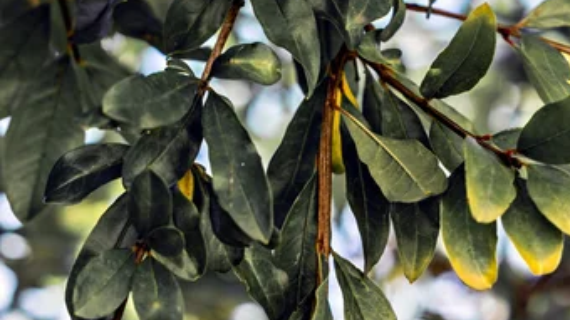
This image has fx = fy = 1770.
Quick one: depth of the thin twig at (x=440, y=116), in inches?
23.9 inches or so.
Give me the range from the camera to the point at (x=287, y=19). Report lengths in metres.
I'd say 0.584 metres.
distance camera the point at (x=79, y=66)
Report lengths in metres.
It's roughly 0.796 metres from the lens.
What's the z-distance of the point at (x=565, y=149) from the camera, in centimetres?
The depth is 57.7 centimetres.
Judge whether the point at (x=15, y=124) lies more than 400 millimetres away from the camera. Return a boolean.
True
